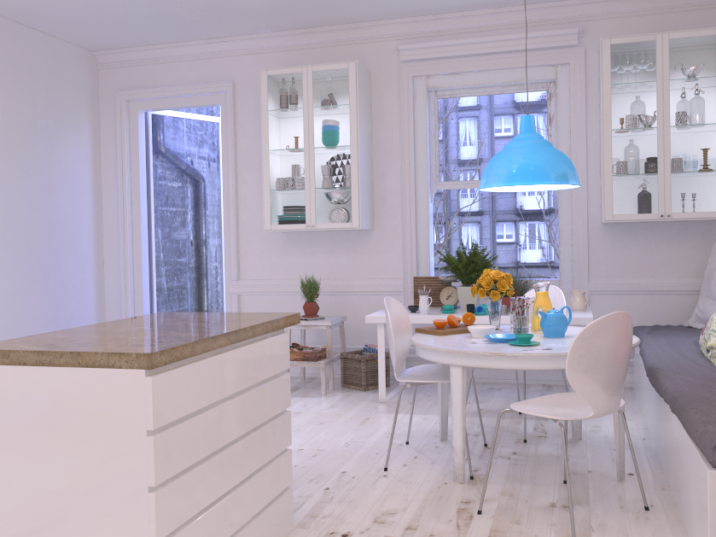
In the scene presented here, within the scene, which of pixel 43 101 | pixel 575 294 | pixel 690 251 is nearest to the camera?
pixel 575 294

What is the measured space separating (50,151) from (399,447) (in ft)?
13.2

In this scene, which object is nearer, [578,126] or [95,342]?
[95,342]

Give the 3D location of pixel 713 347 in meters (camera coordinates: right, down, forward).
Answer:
(1.76, 0.39, 3.77)

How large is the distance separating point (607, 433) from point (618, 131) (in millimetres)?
2190

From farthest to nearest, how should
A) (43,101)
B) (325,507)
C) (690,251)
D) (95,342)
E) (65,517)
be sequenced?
(43,101) > (690,251) > (325,507) > (95,342) > (65,517)

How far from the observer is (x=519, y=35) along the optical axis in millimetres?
5775

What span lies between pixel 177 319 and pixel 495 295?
180cm

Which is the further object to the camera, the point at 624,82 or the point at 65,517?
the point at 624,82

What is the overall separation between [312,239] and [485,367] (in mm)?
3235

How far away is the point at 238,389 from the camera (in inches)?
102

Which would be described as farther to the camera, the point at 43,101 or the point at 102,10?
the point at 43,101

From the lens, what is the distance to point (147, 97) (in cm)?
681

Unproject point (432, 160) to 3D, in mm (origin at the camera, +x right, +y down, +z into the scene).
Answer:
(614, -898, 6261)

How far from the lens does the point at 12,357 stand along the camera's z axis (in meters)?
2.19

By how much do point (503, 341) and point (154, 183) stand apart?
14.8 ft

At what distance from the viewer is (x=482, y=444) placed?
4.21 m

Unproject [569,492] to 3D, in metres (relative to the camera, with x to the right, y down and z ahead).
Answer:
(0.80, 0.84, 2.87)

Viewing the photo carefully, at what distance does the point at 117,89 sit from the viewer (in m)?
6.90

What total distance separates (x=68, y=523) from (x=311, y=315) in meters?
3.82

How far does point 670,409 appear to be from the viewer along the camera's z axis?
11.0 feet

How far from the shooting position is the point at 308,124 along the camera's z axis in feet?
19.6

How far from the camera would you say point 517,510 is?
10.4ft
